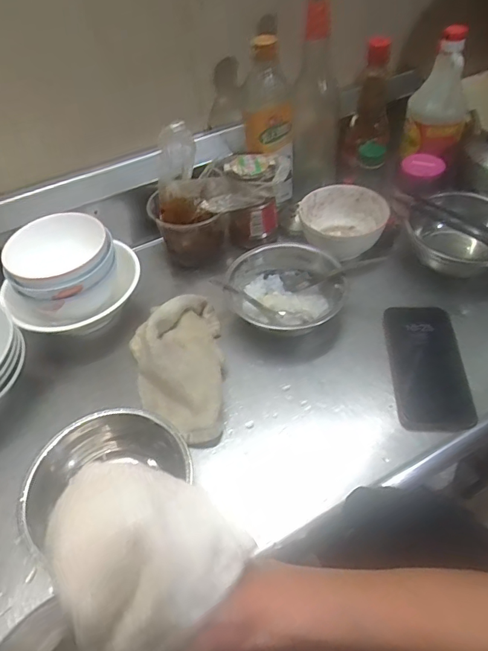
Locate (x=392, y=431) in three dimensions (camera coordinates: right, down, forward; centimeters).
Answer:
(15.5, 11.0, 48.7)

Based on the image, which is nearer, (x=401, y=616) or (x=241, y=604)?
(x=241, y=604)

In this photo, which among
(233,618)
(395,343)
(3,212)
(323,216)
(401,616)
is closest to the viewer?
(233,618)

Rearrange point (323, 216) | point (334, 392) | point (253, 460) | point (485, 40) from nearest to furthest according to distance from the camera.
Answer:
point (253, 460), point (334, 392), point (323, 216), point (485, 40)

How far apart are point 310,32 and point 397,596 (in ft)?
2.050

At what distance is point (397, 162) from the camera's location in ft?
2.466

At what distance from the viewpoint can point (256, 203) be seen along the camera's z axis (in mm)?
619

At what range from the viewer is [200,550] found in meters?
0.229

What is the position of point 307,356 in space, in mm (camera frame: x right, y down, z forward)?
(76, 37, 559)

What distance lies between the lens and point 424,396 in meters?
0.529

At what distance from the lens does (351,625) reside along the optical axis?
0.253 m

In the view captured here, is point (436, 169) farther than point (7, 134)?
Yes

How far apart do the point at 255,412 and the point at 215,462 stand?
7.4cm

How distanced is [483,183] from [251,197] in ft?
1.210

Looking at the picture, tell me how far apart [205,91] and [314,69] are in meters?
0.154

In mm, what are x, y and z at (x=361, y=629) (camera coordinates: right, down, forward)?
(64, 165, 253)

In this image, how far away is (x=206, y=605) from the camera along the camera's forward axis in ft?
0.747

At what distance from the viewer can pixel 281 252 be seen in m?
0.629

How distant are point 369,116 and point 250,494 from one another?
0.567m

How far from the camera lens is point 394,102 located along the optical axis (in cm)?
74.9

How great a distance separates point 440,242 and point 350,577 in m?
0.545

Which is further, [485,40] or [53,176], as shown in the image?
[485,40]

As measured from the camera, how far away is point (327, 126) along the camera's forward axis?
0.689 metres
